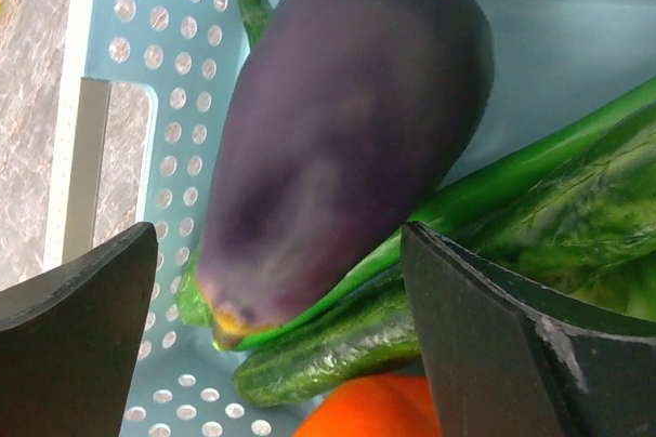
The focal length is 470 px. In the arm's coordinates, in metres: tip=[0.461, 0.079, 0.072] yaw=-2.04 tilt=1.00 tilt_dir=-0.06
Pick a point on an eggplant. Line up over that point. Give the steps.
Eggplant: pixel (346, 123)
Where the gripper would land: (278, 231)
Gap right in the picture ≈ 0.029 m
Gap up in the picture ≈ 0.031 m
Picture right, in the arm's axes = (cos(yaw), sin(yaw)) = (cos(-2.04), sin(-2.04)) = (-0.452, -0.892)
Picture up, in the arm's axes = (-sin(yaw), cos(yaw)) = (0.892, -0.452)
Move = gap right * picture right + gap up * picture up = 0.029 * (-0.452, -0.892) + 0.031 * (0.892, -0.452) = (0.015, -0.040) m
Goal = tip + move = (0.461, 0.079) + (0.015, -0.040) = (0.476, 0.039) m
Distance to move = sqrt(0.015^2 + (-0.040)^2) = 0.043 m
Lined up before the move (within 0.02 m)? 0.043 >= 0.02, so no
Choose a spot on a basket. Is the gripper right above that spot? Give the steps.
Basket: pixel (152, 48)
Where the gripper would land: (278, 231)
Gap right in the picture ≈ -0.059 m
Gap up in the picture ≈ 0.067 m
Picture right, in the arm's axes = (cos(yaw), sin(yaw)) = (cos(-2.04), sin(-2.04)) = (-0.452, -0.892)
Picture up, in the arm's axes = (-sin(yaw), cos(yaw)) = (0.892, -0.452)
Move = gap right * picture right + gap up * picture up = -0.059 * (-0.452, -0.892) + 0.067 * (0.892, -0.452) = (0.086, 0.022) m
Goal = tip + move = (0.461, 0.079) + (0.086, 0.022) = (0.547, 0.101) m
Distance to move = sqrt(0.086^2 + 0.022^2) = 0.089 m
Lined up (within 0.02 m)? 0.089 >= 0.02, so no
